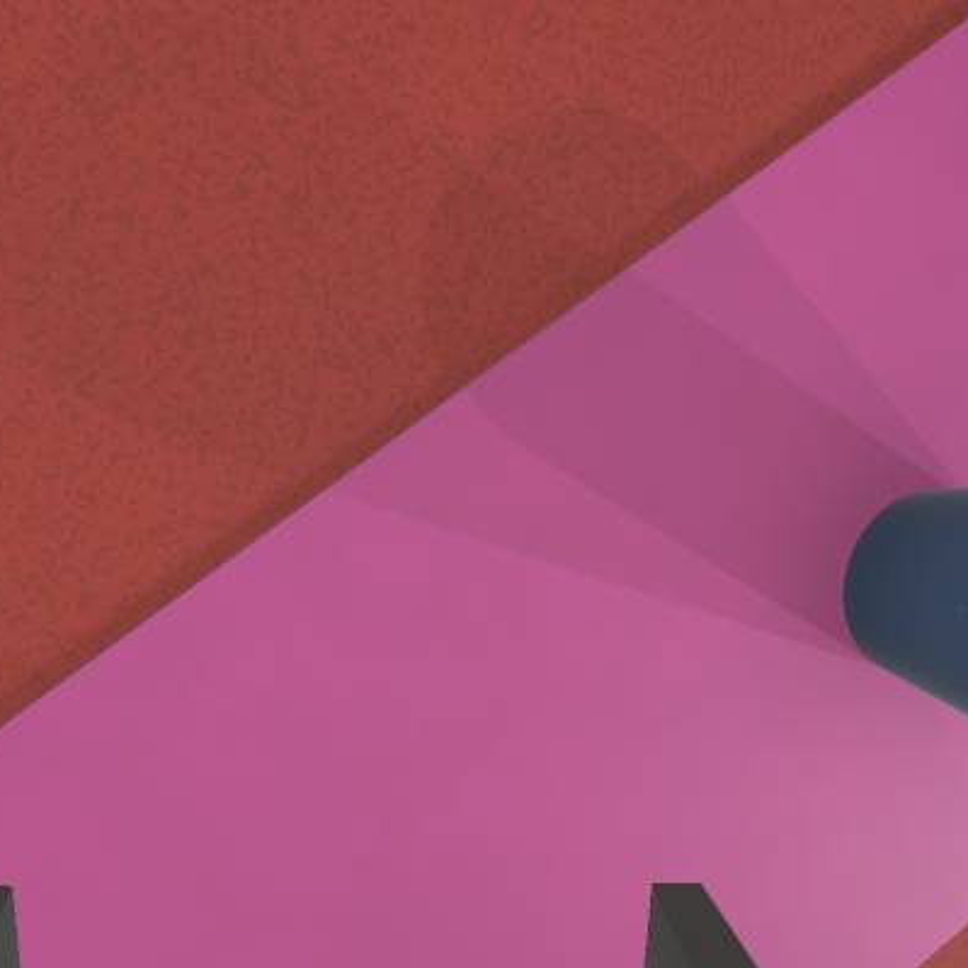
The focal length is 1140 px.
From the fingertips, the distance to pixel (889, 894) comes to 21 cm.
